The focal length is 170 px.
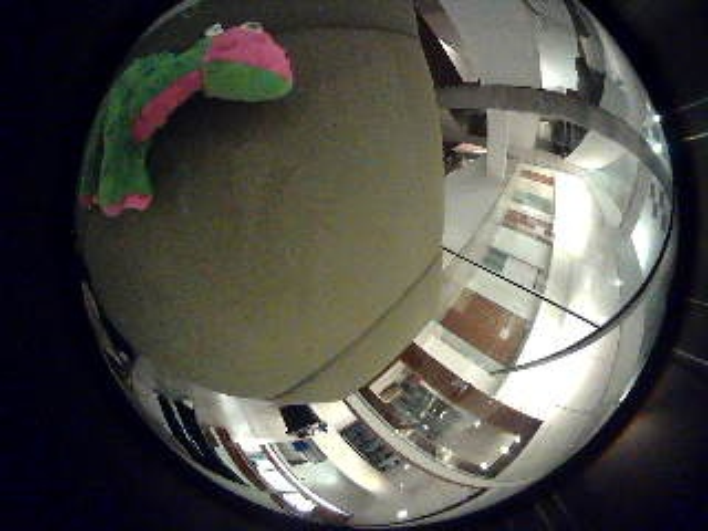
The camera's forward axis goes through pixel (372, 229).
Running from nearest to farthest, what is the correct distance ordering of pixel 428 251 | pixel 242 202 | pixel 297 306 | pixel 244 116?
pixel 244 116 < pixel 242 202 < pixel 297 306 < pixel 428 251

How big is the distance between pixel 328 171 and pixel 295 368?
0.40 m

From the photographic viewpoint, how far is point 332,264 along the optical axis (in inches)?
9.44

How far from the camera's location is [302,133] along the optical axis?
15.0 centimetres

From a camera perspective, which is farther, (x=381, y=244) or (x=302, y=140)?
(x=381, y=244)

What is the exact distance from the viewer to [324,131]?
0.17 m

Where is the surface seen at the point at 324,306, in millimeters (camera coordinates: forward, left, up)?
(256, 87, -138)

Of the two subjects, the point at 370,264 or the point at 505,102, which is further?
the point at 505,102

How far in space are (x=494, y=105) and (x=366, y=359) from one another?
4.84 metres

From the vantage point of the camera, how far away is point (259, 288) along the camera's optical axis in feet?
0.56

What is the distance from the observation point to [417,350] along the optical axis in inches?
60.19

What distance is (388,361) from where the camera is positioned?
0.67m

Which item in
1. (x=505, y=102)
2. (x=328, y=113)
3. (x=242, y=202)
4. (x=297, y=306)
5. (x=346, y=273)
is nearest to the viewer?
(x=242, y=202)

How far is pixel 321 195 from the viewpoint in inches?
7.53

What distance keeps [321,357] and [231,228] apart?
348mm

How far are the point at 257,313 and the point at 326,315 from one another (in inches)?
4.82

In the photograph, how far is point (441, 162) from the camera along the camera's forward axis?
1.160 ft

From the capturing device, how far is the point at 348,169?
0.20m

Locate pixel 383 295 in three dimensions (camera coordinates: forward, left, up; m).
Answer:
(0.377, -0.020, -0.169)

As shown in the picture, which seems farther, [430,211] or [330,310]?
[430,211]

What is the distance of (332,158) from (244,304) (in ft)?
0.70

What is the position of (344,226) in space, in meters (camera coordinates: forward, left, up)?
(0.230, 0.044, -0.003)

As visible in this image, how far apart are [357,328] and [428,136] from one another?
447 mm
